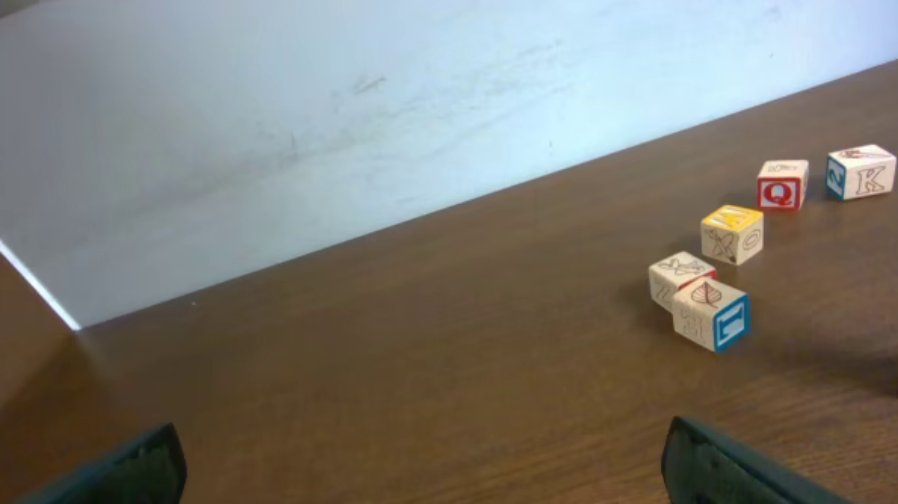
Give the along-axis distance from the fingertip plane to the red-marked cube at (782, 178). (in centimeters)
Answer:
31.0 cm
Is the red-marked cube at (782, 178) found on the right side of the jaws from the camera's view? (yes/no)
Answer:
yes
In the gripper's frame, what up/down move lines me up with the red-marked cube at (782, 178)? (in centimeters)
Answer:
down: 3.0 cm
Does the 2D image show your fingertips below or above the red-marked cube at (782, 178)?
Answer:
below
